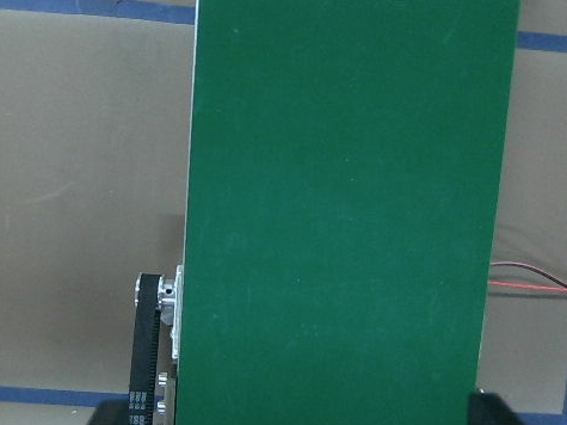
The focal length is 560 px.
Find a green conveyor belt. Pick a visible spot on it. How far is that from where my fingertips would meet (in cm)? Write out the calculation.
Where the fingertips would meet: pixel (295, 408), depth ≈ 16.0 cm
Green conveyor belt: pixel (356, 42), depth ≈ 25.6 cm
Forward = object depth - fingertip depth = 25.6 - 16.0 = 9.6 cm
Right of the fingertips ≈ 3.5 cm
Down from the fingertips ≈ -13.4 cm
Distance = sqrt(forward^2 + right^2 + down^2) = sqrt(9.6^2 + 3.5^2 + (-13.4)^2) = 16.9 cm
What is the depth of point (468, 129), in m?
0.261
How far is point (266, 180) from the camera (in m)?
0.262
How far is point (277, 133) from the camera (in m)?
0.260
